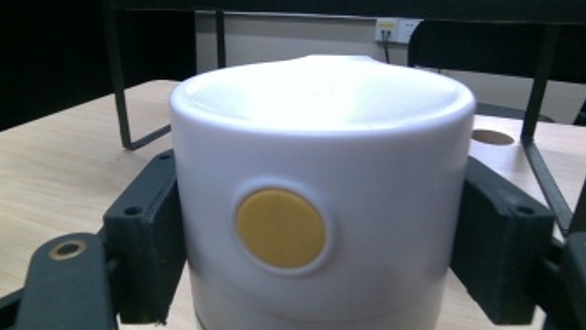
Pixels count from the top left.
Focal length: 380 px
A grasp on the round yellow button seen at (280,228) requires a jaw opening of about 1.5 cm.
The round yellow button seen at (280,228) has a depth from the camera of 6.2 cm.
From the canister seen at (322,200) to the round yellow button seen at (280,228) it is 0.9 cm.
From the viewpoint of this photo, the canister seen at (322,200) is 5.9 cm away.
